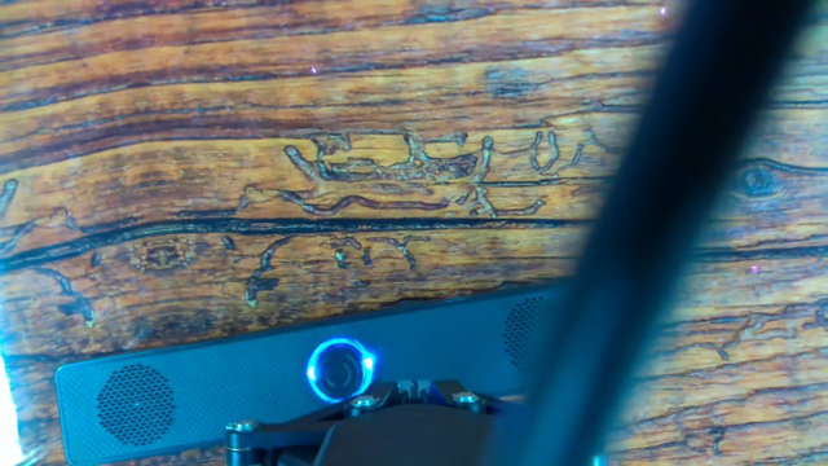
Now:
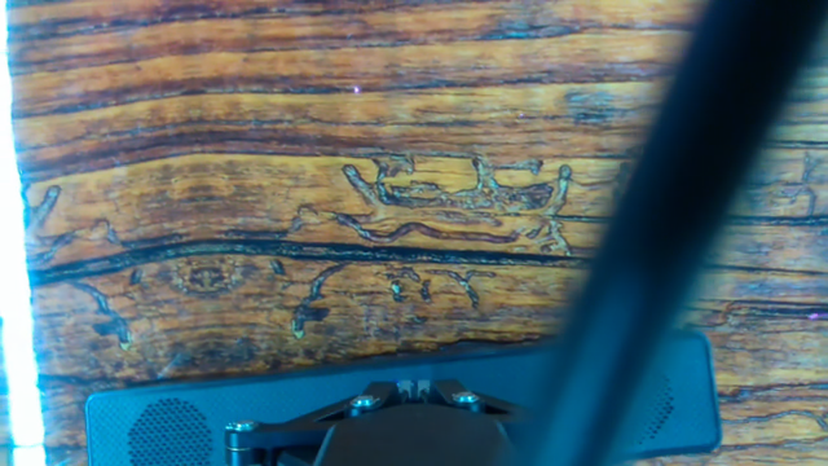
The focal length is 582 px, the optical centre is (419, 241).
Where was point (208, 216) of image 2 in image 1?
[160, 200]
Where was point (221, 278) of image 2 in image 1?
[176, 256]
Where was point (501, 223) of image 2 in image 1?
[432, 191]
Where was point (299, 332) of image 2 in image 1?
[252, 301]
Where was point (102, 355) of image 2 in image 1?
[69, 333]
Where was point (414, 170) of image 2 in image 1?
[351, 147]
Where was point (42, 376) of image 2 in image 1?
[11, 356]
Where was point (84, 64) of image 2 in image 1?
[32, 63]
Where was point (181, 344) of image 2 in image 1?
[143, 319]
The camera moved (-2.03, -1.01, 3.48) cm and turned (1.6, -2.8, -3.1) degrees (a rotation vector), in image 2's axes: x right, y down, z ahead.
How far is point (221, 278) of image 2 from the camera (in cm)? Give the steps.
In image 1: (176, 256)
Lens distortion: small
With the camera's turn undone = (176, 256) rotated by (-1.6, 2.8, 3.1) degrees = (208, 260)
Shift in y = 260 − 278 = -18 px
Pixels from centre = 260 − 241 = 19 px
Depth = (focal length × move down − pixels from centre × move ahead) / shift = (582 × (-1.01) − 19 × 3.48) / (-18) = (-587.82 − 66.12) / (-18) = -653.94 / (-18) = 36.3 cm
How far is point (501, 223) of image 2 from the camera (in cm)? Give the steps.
In image 1: (432, 191)
Lens distortion: small
With the camera's turn undone = (432, 191) rotated by (-1.6, 2.8, 3.1) degrees = (463, 209)
Shift in x = 463 − 501 = -38 px
Pixels from centre = 463 − 419 = 44 px
Depth = (focal length × move right − pixels from centre × move ahead) / shift = (582 × (-2.03) − 44 × 3.48) / (-38) = (-1181.46 − 153.12) / (-38) = -1334.58 / (-38) = 35.1 cm
